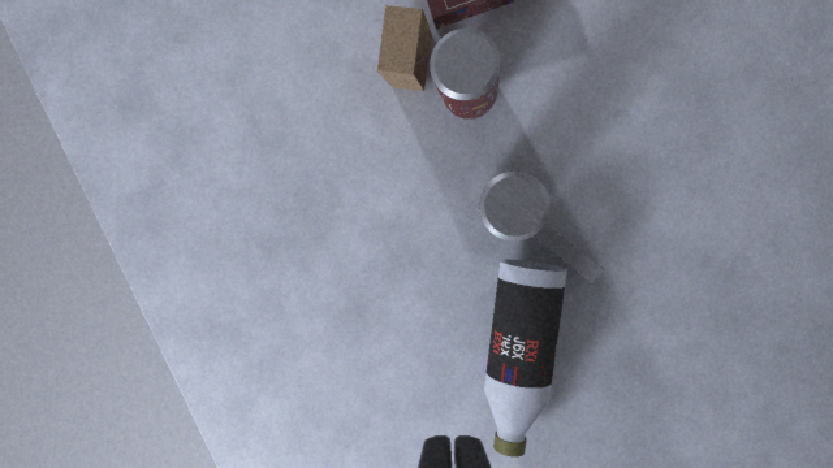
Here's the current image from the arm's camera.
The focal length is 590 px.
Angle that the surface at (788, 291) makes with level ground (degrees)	0°
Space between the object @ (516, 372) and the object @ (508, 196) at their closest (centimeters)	2.8 cm
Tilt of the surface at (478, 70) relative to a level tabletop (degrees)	0°
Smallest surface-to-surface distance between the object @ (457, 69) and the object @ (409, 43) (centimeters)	1.7 cm
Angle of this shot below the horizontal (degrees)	82°
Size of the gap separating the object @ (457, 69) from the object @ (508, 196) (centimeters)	6.0 cm
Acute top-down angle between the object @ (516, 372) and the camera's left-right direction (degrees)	84°
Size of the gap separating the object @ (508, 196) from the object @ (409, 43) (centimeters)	10.8 cm
